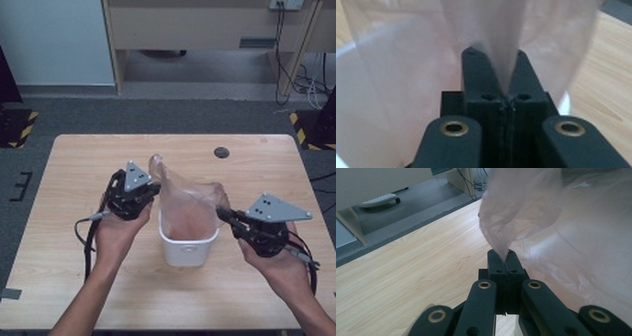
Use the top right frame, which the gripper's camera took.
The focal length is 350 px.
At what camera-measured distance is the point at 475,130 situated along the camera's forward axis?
0.236 ft

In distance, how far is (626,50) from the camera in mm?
496

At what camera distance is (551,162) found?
0.069m

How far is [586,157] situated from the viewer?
6.5 centimetres

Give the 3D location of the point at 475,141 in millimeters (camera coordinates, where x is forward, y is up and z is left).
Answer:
(69, -11, 2)

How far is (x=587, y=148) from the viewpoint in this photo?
67 millimetres

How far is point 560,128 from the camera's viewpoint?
2.90 inches

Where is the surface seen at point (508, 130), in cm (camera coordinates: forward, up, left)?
(8.4, -1.1, -0.5)

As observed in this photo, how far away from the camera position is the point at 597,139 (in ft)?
0.230

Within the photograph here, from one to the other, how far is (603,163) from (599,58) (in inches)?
17.16

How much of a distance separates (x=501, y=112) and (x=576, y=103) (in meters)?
0.345

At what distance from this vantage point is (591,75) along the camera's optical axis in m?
0.449

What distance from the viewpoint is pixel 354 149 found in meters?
0.236

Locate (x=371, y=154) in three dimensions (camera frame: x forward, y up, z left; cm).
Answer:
(25.4, -5.1, 8.2)
